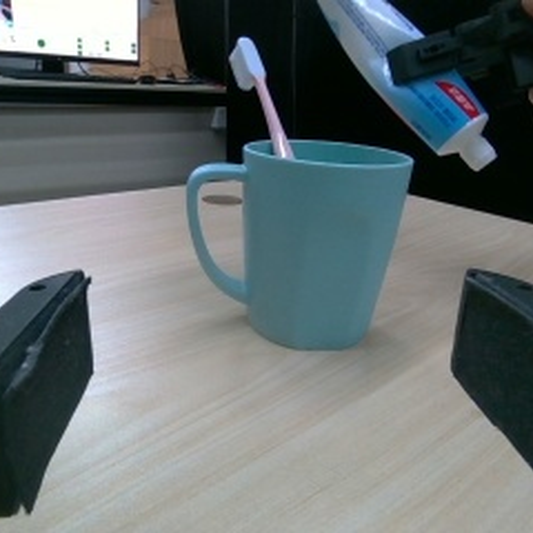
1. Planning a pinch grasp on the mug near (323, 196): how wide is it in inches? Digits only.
4.2
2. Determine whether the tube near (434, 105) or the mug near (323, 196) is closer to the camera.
mug
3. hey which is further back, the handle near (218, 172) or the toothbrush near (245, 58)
toothbrush
